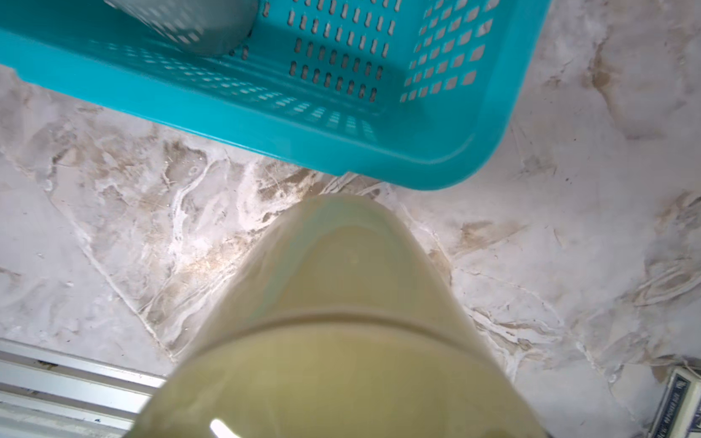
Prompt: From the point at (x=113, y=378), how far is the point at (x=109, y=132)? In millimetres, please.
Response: 203

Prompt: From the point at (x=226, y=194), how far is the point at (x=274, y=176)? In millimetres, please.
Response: 42

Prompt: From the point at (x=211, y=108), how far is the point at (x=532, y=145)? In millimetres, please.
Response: 238

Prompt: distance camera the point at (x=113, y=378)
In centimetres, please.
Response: 24.8

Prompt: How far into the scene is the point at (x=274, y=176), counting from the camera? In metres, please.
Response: 0.225

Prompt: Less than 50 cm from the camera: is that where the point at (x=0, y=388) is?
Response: yep

